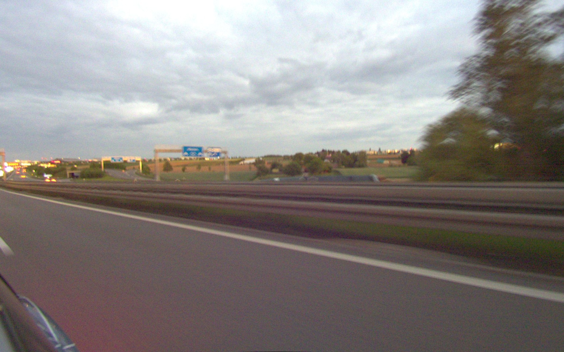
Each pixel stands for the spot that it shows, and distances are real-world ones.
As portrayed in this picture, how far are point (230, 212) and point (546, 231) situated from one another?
878 centimetres

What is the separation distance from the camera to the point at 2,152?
3028 inches

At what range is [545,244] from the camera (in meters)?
5.03

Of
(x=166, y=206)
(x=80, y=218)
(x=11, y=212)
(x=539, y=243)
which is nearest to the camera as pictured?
(x=539, y=243)

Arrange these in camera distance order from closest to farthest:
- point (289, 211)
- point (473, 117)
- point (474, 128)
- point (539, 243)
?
point (539, 243)
point (289, 211)
point (474, 128)
point (473, 117)

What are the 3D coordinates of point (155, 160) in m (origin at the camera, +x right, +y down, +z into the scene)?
(-25.73, -2.93, 61.60)

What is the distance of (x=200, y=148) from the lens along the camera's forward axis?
67.7m

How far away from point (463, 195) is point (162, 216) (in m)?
9.67

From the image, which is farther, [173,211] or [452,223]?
[173,211]

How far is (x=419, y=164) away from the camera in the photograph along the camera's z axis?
43966mm

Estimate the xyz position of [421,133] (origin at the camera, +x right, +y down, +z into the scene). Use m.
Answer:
(23.52, -6.70, 47.97)

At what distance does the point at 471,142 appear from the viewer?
39.2m

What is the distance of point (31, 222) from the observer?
1056 cm

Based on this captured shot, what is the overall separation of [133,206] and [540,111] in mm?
54207

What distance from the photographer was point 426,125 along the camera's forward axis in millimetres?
49370

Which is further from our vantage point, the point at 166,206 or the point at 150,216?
the point at 166,206

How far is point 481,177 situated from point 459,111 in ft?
44.5

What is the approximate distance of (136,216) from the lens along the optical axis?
11.6 meters

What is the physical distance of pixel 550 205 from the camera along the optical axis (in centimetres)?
640

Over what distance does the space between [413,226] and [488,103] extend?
51978 millimetres

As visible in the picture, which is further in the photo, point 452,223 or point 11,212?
point 11,212

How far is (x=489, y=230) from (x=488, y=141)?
140 feet

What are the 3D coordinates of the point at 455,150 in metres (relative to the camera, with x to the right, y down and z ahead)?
(24.36, -3.28, 40.09)
